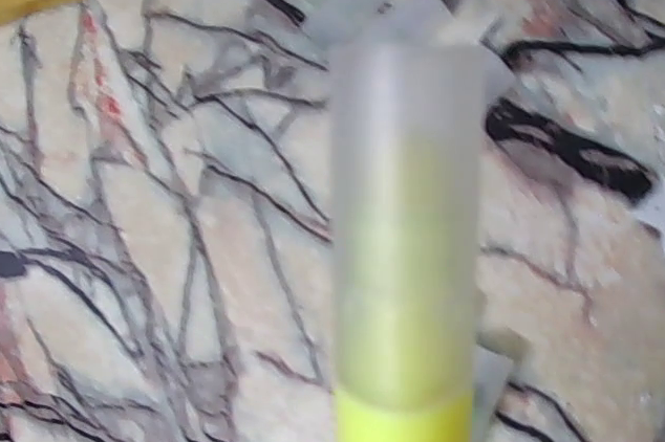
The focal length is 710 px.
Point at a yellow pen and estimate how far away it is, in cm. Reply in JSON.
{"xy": [409, 105], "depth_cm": 6.0}
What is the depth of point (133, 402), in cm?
23.1
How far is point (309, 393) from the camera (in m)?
0.210
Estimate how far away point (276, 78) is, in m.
0.238
